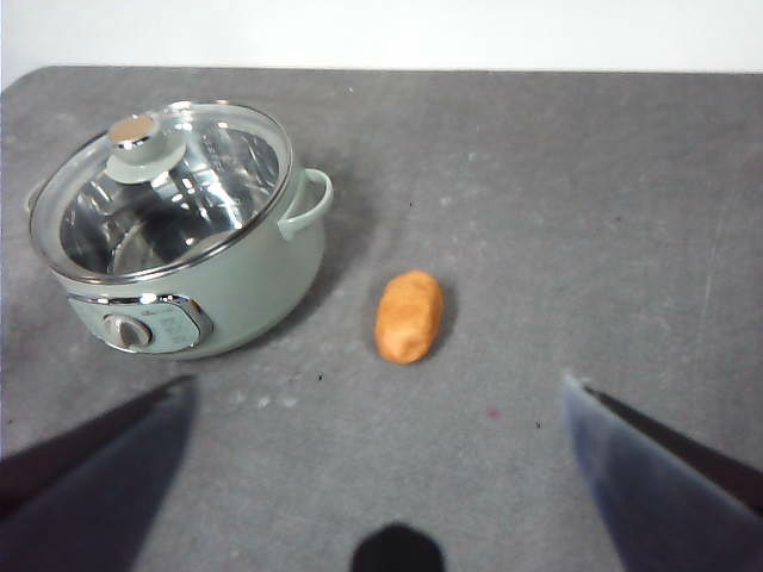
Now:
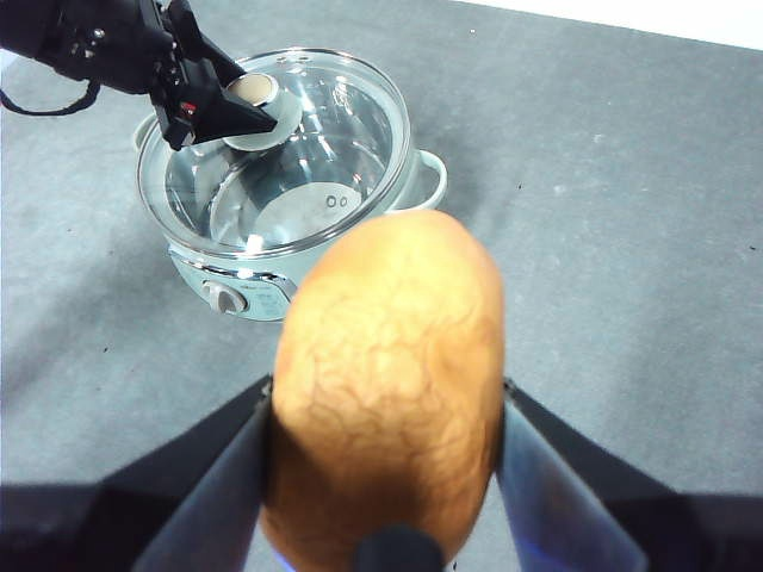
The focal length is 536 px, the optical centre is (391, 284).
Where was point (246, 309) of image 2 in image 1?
[151, 340]
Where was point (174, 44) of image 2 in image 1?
moved
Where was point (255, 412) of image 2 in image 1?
on the gripper
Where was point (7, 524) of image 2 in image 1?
on the gripper
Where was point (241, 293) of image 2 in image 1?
[143, 322]
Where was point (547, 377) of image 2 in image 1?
[460, 358]
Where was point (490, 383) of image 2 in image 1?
moved
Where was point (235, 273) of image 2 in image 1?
[137, 300]
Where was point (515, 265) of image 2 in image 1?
[416, 268]
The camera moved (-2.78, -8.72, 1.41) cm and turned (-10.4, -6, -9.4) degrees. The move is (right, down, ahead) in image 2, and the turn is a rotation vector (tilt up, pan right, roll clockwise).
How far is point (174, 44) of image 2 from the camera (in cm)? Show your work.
Match in image 1: it moved, so can't triangulate
Depth ≈ 37.9 cm
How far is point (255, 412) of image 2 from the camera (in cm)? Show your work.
Match in image 1: it moves with the camera, so can't triangulate
Depth ≈ 10.5 cm
